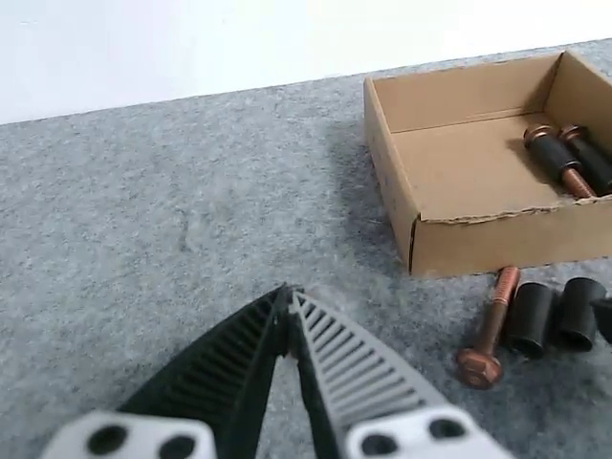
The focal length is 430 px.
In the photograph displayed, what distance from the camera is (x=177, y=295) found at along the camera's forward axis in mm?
258

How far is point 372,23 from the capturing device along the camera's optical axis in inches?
16.05

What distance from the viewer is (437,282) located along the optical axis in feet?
0.789

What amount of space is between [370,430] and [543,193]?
254mm

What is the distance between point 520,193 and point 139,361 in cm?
25.1

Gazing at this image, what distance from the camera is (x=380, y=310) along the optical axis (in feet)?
0.763

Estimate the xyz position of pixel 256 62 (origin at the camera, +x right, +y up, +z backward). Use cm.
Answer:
(-4.9, 16.5, -42.8)

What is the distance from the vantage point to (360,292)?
0.242 m

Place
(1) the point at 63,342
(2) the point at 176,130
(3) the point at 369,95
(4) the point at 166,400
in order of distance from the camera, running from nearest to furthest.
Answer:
(4) the point at 166,400 → (1) the point at 63,342 → (3) the point at 369,95 → (2) the point at 176,130

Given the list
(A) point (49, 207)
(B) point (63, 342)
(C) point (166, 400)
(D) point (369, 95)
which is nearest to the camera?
(C) point (166, 400)

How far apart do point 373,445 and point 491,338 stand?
0.150 metres

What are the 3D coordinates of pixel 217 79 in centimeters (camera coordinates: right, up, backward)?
(-9.0, 15.2, -43.8)

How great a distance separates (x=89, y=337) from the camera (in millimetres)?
244

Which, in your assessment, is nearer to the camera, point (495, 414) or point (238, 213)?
point (495, 414)

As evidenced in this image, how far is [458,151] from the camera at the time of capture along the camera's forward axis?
320mm

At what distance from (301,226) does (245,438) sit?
0.669 ft

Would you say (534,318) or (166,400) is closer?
(166,400)

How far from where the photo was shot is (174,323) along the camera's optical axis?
9.57 inches

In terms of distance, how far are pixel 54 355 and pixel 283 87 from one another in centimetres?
31.3

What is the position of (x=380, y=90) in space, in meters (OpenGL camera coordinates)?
(0.055, 0.103, -0.320)

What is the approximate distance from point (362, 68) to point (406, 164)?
0.559ft

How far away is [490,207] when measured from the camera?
0.274m

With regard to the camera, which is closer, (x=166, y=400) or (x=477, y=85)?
(x=166, y=400)
